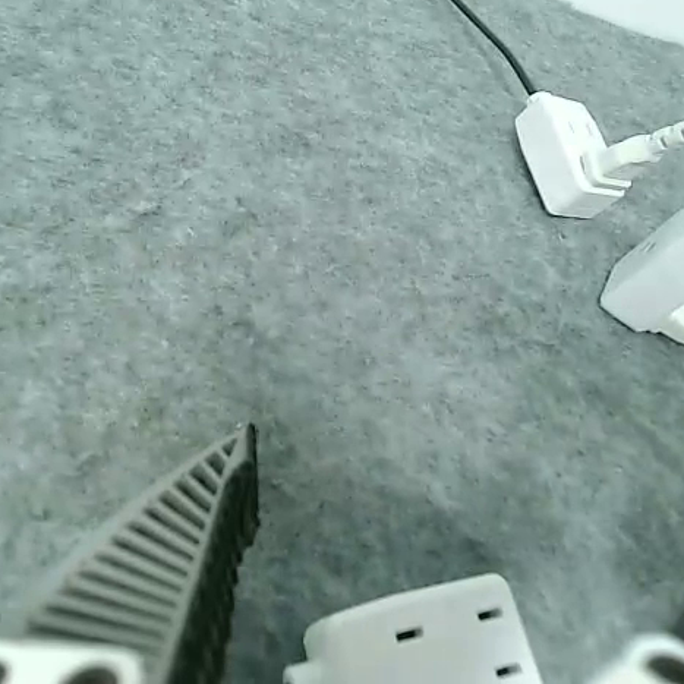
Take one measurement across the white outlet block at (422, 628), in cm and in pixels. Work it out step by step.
Physical size: about 5.1 cm
Edges: (308, 628), (523, 628)
Apparent size = 523 - 308 = 215 px
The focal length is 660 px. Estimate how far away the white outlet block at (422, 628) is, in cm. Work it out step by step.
Depth = focal length * physical size / apparent size = 660 * 5.1 / 215 = 15.7 cm
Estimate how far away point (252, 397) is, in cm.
18.4
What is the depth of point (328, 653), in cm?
14.3
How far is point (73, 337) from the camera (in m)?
0.175
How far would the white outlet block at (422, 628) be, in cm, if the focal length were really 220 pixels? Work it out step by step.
Depth = focal length * physical size / apparent size = 220 * 5.1 / 215 = 5.2 cm
